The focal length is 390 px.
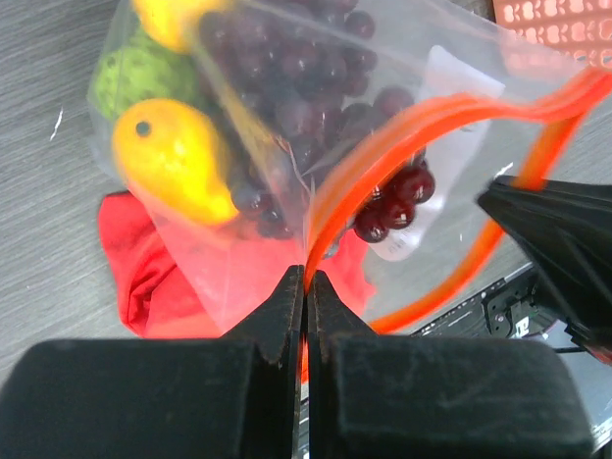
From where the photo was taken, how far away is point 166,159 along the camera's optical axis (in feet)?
0.68

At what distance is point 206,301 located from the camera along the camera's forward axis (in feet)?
0.96

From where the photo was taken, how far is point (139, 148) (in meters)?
0.21

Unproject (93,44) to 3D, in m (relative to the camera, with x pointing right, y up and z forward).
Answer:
(-0.152, 0.132, 0.273)

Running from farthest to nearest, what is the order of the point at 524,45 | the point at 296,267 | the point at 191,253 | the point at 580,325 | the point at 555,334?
the point at 555,334, the point at 524,45, the point at 191,253, the point at 580,325, the point at 296,267

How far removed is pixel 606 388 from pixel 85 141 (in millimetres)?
948

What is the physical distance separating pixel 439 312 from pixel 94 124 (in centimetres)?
43.6

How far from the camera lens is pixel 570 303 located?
0.577 ft

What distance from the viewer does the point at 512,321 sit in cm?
54.4

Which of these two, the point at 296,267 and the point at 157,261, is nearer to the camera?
the point at 296,267

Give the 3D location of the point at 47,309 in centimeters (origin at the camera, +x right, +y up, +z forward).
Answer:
(-21.8, -6.7, 32.2)

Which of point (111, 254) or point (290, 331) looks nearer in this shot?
point (290, 331)

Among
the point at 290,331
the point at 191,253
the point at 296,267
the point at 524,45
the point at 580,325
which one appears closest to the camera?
the point at 290,331

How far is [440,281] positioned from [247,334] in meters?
0.44

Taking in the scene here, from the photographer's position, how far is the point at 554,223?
0.526ft

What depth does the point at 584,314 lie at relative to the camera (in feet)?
0.57

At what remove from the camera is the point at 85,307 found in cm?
33.2

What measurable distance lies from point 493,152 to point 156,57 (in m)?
0.37

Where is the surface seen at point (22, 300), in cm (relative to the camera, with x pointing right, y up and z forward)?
(-23.2, -5.8, 31.3)

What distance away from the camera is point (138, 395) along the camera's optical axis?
0.03 metres

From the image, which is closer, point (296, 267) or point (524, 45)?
point (296, 267)

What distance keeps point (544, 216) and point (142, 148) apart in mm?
198

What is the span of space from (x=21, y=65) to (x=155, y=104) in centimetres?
13.2
